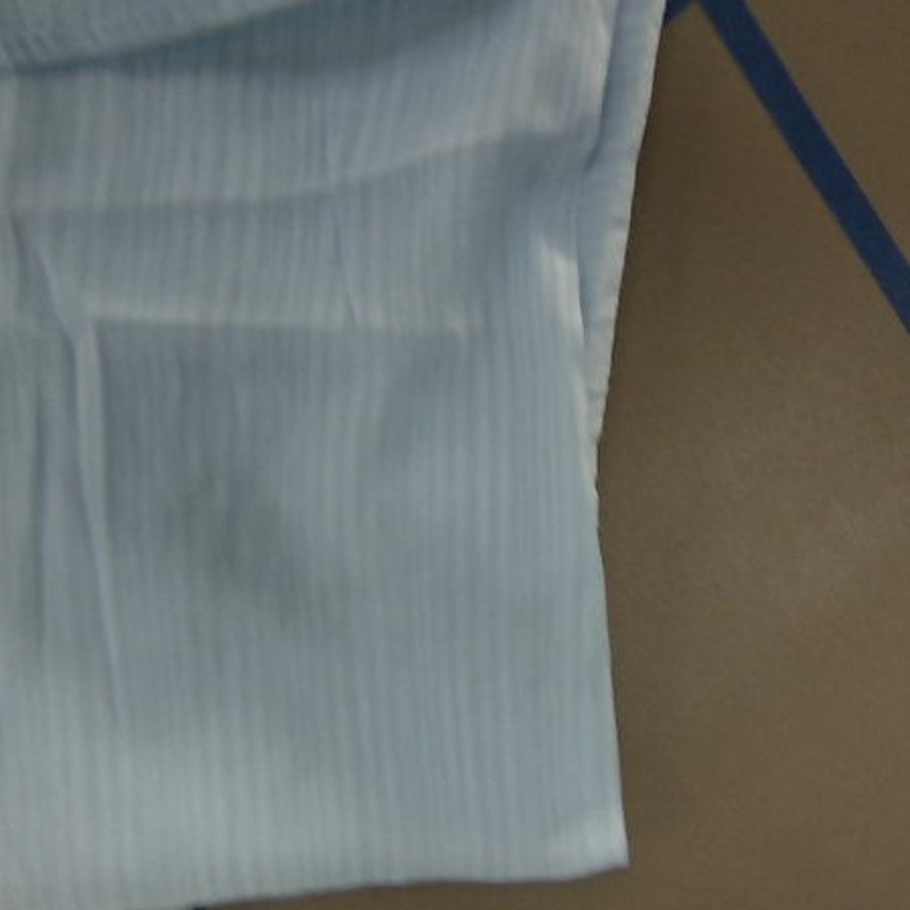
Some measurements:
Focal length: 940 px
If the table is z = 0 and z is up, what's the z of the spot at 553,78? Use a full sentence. Relative to the table, the height of the spot at 553,78 is 0.02 meters.
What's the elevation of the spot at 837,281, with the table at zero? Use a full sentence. The spot at 837,281 is 0.00 meters above the table.
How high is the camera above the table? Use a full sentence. The camera is 0.24 meters above the table.
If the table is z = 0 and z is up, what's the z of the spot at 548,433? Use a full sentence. The spot at 548,433 is 0.02 meters above the table.
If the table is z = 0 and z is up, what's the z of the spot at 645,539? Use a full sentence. The spot at 645,539 is 0.00 meters above the table.
